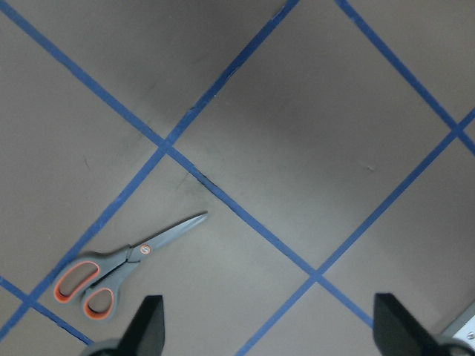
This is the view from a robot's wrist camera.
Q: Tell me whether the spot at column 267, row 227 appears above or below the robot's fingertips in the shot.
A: above
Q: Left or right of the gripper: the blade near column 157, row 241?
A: left
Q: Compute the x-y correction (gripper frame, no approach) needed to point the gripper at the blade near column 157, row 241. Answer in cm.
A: left by 10.7 centimeters, down by 3.9 centimeters
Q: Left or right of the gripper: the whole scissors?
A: left
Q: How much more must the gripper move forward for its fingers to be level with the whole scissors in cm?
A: approx. 22.5 centimeters
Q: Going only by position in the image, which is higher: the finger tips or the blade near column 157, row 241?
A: the blade near column 157, row 241
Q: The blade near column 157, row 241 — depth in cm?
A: approx. 39.7 centimeters
